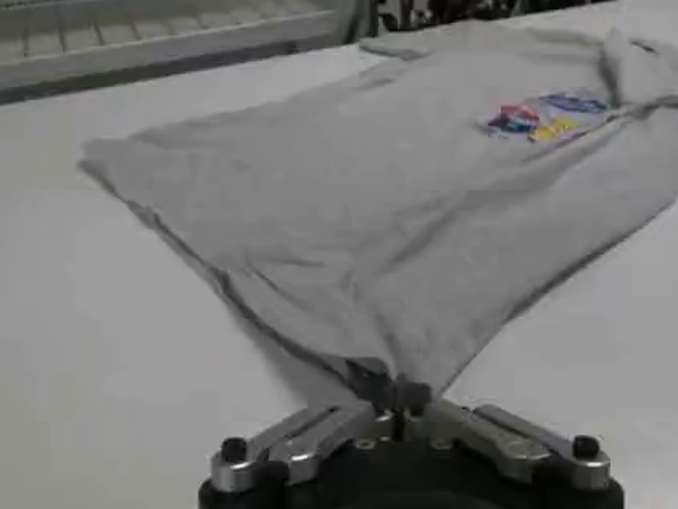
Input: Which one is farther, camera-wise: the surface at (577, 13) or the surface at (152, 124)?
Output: surface at (577, 13)
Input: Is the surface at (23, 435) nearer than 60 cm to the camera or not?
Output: Yes.
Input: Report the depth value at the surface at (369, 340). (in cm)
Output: 25.9
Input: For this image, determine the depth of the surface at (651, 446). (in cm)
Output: 21.5
